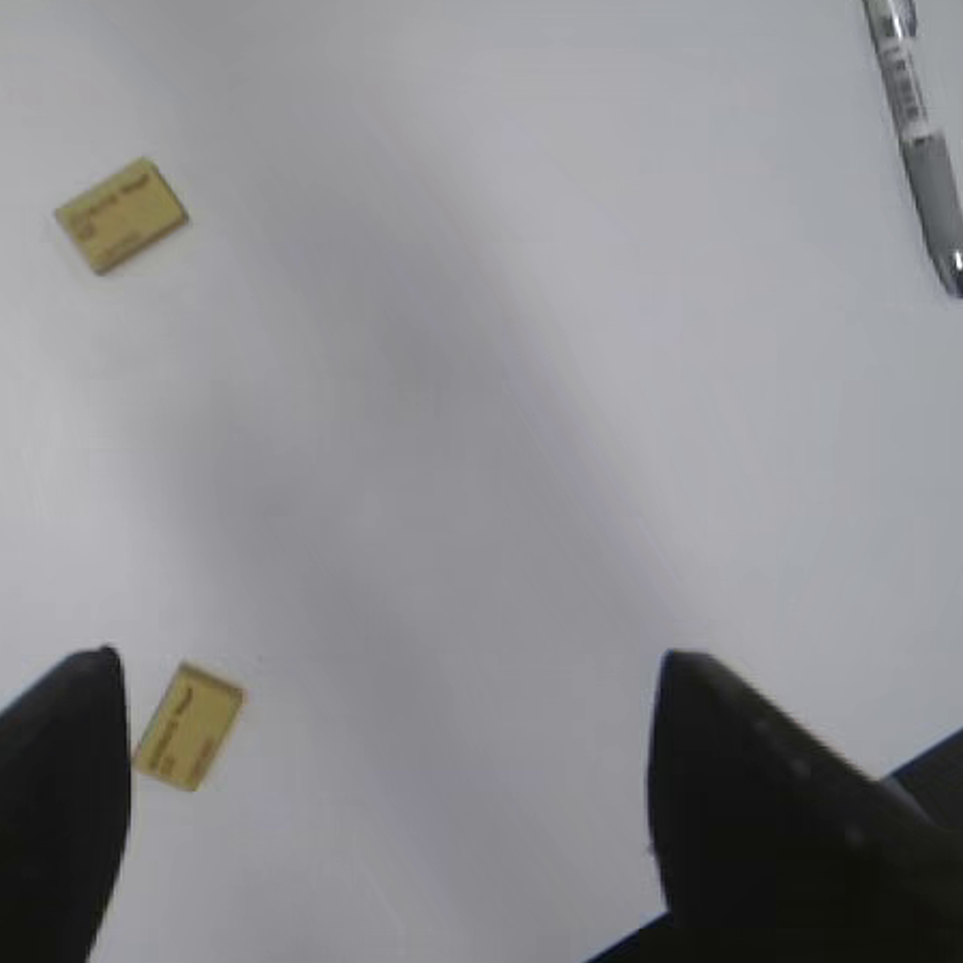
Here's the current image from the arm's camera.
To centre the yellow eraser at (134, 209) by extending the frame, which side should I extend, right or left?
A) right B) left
B) left
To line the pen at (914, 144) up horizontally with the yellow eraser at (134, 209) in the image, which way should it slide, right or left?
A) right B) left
B) left
